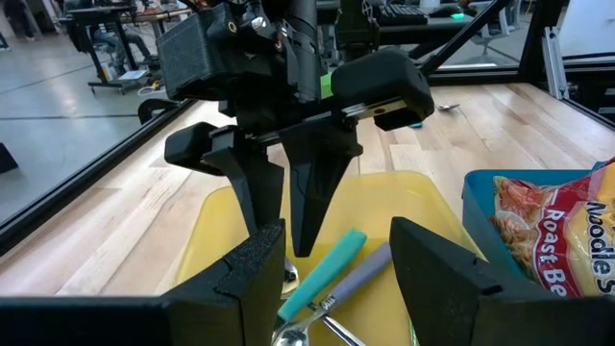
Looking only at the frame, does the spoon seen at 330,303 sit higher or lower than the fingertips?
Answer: lower
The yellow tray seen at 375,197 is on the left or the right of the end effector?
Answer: right
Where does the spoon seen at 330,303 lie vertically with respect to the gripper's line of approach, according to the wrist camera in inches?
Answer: 4.2 down
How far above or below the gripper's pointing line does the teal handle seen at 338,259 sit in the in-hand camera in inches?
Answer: 3.4 down
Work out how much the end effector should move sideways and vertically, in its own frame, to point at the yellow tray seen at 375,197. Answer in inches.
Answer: 1.8 right, 2.2 down
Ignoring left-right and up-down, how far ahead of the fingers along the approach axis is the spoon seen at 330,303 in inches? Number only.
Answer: 3.2
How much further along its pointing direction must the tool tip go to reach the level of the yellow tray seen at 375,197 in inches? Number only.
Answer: 6.1
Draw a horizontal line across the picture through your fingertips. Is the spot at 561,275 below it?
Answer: yes
